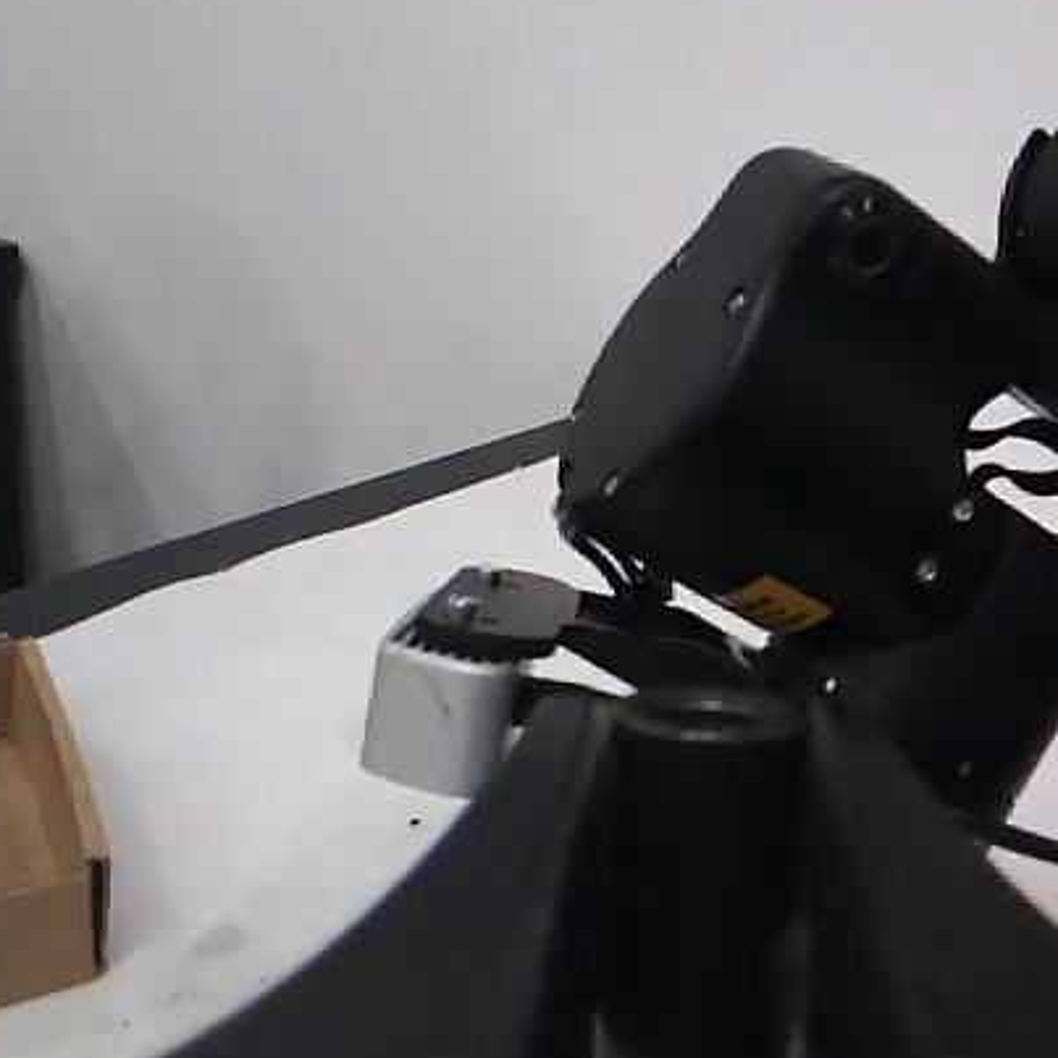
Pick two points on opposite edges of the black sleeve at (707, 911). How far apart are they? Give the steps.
True size: about 1.5 cm
Endpoints: (611, 907), (797, 915)
Apparent size = sqrt((797 - 611)^2 + (915 - 907)^2) = 186 px
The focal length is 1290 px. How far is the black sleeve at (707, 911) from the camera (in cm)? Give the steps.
Depth = focal length * true size / apparent size = 1290 * 1.5 / 186 = 10.4 cm
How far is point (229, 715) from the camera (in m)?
0.531
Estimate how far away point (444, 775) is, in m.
0.231
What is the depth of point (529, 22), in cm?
94.6
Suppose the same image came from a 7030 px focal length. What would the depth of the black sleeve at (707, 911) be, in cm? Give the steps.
Depth = focal length * true size / apparent size = 7030 * 1.5 / 186 = 56.7 cm
